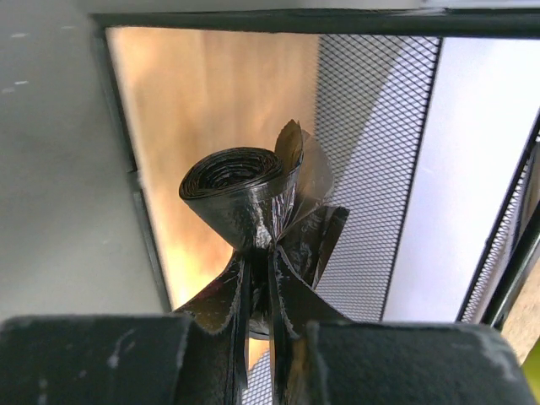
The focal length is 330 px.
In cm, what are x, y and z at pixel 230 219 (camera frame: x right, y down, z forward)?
(-1.4, 0.5, 11.5)

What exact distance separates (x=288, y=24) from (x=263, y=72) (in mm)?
115

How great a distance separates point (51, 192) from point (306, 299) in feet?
0.390

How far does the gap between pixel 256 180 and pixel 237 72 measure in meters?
0.092

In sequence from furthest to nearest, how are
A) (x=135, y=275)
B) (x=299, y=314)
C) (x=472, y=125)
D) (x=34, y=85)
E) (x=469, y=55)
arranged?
(x=469, y=55)
(x=472, y=125)
(x=135, y=275)
(x=34, y=85)
(x=299, y=314)

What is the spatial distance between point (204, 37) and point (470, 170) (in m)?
0.344

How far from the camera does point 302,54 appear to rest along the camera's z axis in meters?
0.220

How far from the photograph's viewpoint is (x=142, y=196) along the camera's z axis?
0.570ft

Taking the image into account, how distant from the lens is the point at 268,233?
118 millimetres

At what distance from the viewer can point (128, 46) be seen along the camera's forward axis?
0.132m

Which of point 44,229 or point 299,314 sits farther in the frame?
point 44,229

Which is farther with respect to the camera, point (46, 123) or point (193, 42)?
point (193, 42)

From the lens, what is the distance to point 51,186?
0.451 feet

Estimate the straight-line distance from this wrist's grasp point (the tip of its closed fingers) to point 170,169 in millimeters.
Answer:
62

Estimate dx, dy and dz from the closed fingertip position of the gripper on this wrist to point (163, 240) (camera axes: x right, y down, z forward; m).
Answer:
(-0.055, -0.001, 0.032)

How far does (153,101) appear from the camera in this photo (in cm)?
14.7

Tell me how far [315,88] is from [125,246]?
17.2 cm

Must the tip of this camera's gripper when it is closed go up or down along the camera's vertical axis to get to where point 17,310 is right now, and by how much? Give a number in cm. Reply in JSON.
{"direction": "down", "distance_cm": 2.6}

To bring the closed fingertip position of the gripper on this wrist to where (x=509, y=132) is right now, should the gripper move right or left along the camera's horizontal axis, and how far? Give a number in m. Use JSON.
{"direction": "right", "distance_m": 0.279}

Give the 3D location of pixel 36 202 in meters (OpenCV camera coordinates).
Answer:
(-0.096, -0.001, 0.135)

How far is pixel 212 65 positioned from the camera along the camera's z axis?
16.5cm

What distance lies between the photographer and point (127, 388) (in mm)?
29

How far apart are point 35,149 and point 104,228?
0.160ft

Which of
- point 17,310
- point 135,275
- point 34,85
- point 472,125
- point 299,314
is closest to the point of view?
point 299,314

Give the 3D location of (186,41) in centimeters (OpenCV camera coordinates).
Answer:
(-3.8, -7.4, 14.9)

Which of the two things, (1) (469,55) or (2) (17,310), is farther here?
(1) (469,55)

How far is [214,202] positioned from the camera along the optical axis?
113mm
